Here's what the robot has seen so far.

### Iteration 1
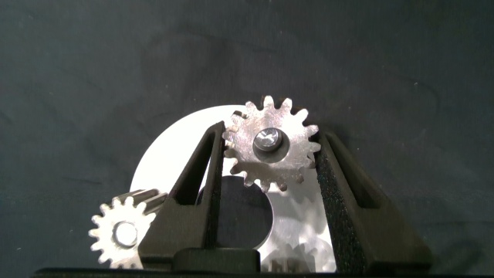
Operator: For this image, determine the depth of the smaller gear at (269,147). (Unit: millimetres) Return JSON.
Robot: {"result_mm": 108}

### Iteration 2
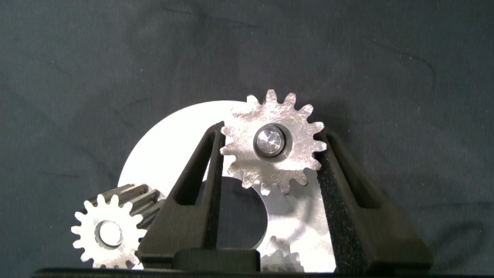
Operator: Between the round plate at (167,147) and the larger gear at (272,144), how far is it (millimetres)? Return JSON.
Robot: {"result_mm": 82}
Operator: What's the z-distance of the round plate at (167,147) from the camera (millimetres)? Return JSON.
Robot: {"result_mm": 156}
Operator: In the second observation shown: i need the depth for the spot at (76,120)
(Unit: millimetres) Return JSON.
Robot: {"result_mm": 166}
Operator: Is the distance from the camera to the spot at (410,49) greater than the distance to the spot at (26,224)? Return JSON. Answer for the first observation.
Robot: {"result": false}
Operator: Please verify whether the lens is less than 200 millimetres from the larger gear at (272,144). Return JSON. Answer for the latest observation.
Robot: {"result": true}
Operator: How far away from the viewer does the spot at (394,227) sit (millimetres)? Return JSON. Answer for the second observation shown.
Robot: {"result_mm": 72}
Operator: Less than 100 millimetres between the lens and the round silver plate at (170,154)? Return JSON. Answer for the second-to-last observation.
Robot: {"result": false}
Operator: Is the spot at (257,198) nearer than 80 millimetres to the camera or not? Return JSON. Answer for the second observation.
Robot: {"result": false}
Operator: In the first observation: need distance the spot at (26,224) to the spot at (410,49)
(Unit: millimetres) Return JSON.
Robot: {"result_mm": 295}
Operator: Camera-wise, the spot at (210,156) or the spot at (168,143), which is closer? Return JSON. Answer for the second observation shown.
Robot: {"result": "spot at (210,156)"}
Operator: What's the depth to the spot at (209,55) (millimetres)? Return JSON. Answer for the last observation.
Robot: {"result_mm": 155}
